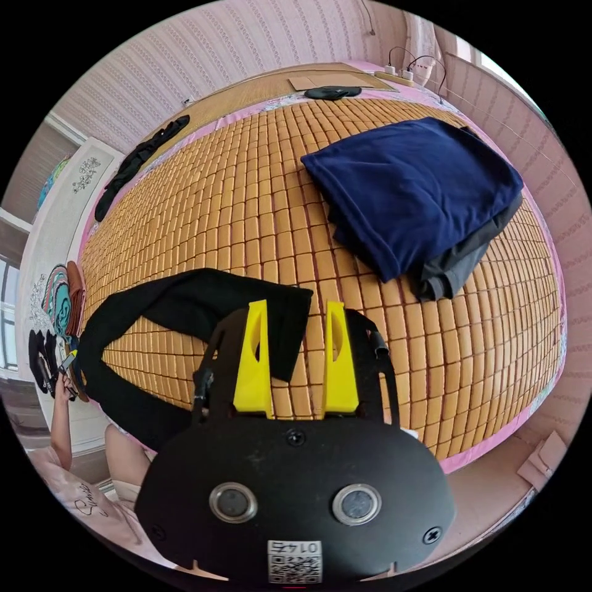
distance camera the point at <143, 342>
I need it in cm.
25

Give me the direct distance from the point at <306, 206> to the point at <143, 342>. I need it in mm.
377

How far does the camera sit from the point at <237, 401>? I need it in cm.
6

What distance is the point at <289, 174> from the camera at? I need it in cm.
24

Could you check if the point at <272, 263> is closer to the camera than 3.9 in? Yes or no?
no

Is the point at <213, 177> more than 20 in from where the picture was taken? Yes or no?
no

